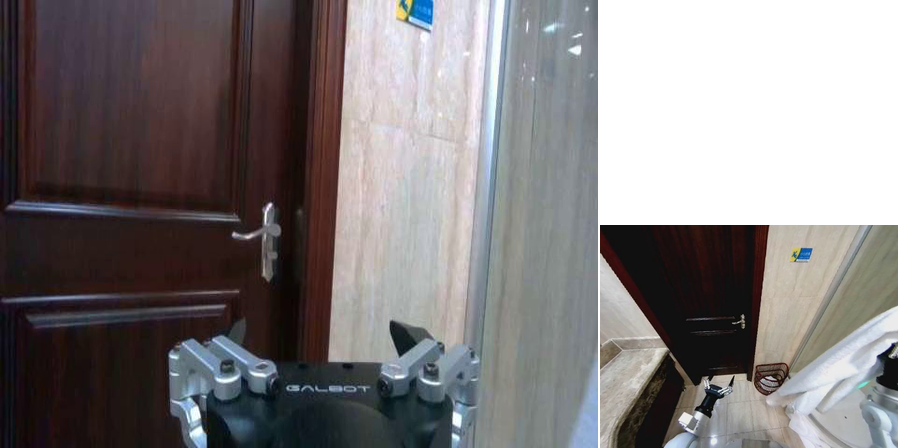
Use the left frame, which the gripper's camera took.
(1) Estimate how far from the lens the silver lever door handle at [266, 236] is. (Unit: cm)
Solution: I'd say 74.5 centimetres.
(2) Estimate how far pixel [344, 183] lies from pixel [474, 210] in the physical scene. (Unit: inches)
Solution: Approximately 18.1 inches.
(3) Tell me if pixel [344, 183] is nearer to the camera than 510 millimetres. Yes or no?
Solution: no
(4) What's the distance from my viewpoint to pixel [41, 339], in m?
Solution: Around 0.602 metres.
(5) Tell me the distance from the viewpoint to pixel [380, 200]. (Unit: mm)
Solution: About 784 millimetres.
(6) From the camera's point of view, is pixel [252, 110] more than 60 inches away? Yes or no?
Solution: no
